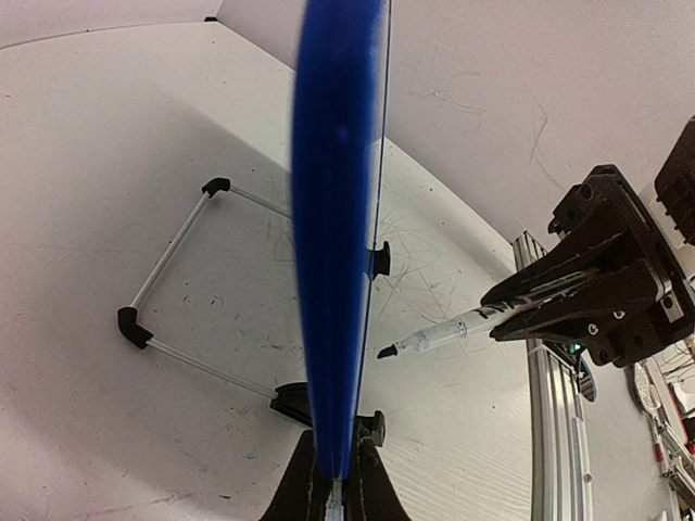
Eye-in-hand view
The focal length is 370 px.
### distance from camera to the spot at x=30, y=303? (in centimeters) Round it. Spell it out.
Fifteen centimetres

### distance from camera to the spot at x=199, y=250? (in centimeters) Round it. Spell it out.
Twenty-five centimetres

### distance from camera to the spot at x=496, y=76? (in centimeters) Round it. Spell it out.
Fifty-three centimetres

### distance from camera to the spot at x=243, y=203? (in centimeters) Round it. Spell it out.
Thirty-one centimetres

